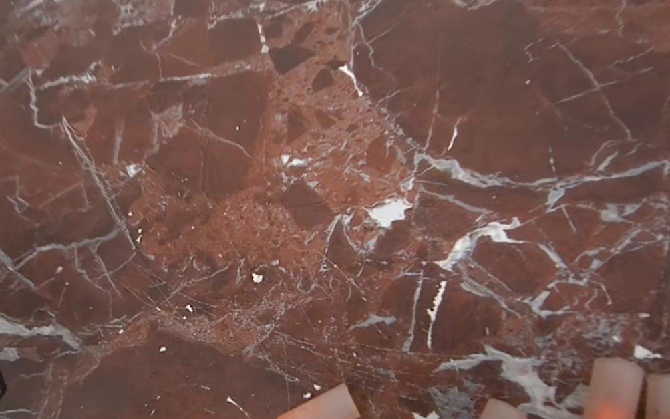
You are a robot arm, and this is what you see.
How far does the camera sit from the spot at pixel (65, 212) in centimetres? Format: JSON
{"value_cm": 28.6}
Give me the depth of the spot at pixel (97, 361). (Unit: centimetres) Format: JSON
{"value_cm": 23.2}
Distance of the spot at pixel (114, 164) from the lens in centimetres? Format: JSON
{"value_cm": 29.9}
